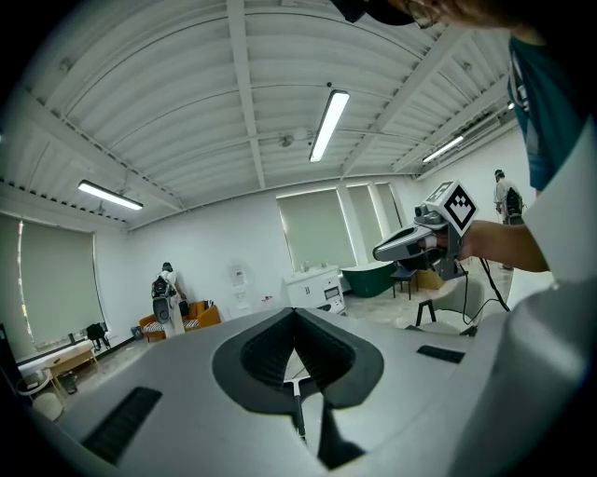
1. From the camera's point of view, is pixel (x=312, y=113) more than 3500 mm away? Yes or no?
No.
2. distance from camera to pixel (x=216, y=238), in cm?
Around 301.4 cm.
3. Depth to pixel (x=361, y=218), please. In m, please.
Maybe 3.731 m.
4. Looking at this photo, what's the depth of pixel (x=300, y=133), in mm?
About 1595 mm.
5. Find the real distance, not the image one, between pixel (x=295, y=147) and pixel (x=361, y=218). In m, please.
That's roughly 2.565 m.
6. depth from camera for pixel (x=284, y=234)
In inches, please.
Somewhere near 129.1 in.
